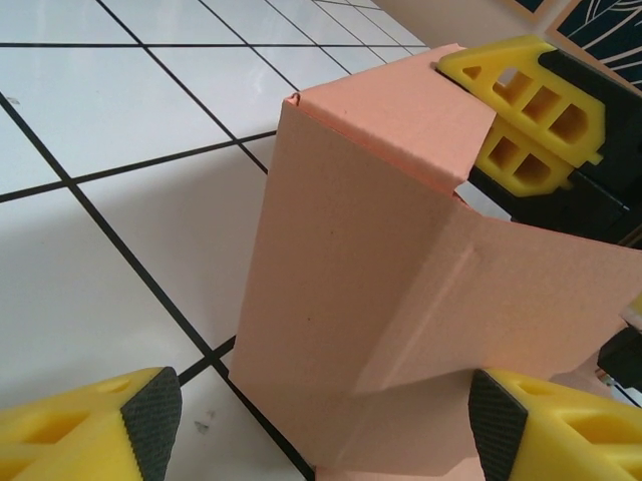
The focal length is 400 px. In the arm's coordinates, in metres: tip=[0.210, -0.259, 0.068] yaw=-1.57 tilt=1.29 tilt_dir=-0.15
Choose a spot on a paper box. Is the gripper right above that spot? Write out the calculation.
Paper box: at (386, 291)
Going straight down, the gripper lands at: (242, 461)
Gap right in the picture ≈ 0.001 m
Gap up in the picture ≈ 0.010 m
Picture right, in the arm's axes = (cos(yaw), sin(yaw)) = (cos(-1.57), sin(-1.57)) = (0.001, -1.000)
Picture up, in the arm's axes = (-sin(yaw), cos(yaw)) = (1.000, 0.001)
Move = gap right × picture right + gap up × picture up = 0.001 × (0.001, -1.000) + 0.010 × (1.000, 0.001) = (0.010, -0.001) m
New position = tip + move = (0.210, -0.259) + (0.010, -0.001) = (0.220, -0.260) m
Length of the move = √(0.010² + (-0.001)²) = 0.010 m
Lined up (within 0.02 m)? 0.010 < 0.02, so yes
